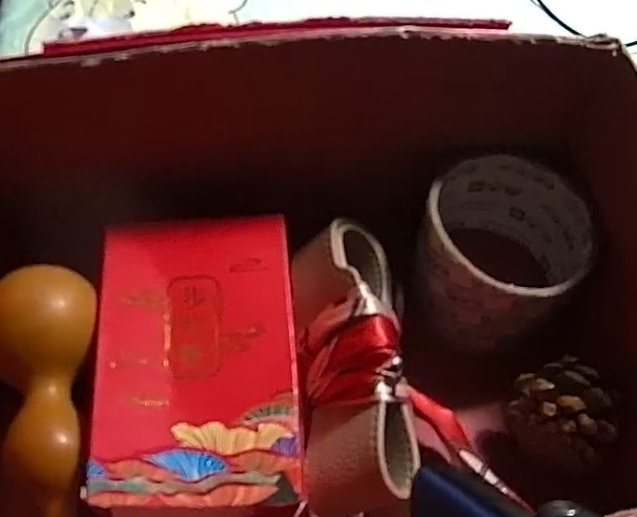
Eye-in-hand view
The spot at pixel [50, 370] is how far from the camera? Approximately 26.2 centimetres.
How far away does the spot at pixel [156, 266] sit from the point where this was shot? The depth is 28.8 centimetres.
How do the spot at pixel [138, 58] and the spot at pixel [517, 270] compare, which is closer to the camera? The spot at pixel [138, 58] is nearer the lens.
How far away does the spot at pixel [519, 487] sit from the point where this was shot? Roughly 28.7 centimetres.
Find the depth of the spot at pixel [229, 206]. Looks like 31.8 centimetres.
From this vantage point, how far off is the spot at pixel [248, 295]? The spot at pixel [248, 295] sits about 28.3 centimetres away.
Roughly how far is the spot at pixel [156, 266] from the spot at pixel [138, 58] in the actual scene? approx 9.0 centimetres
